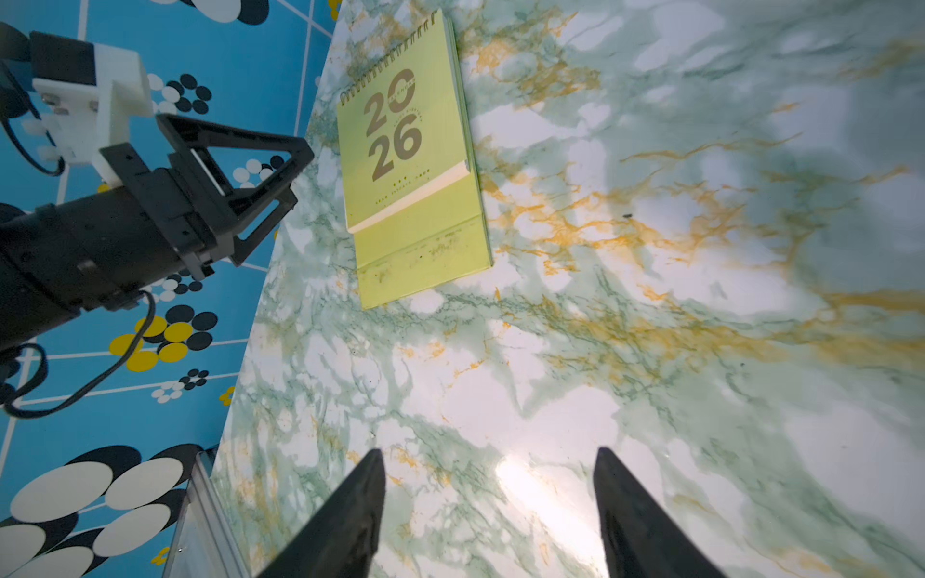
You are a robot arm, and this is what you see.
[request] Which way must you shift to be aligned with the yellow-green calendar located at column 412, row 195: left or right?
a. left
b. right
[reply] a
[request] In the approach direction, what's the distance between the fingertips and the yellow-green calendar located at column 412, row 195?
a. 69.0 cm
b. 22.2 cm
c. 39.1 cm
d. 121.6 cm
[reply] b
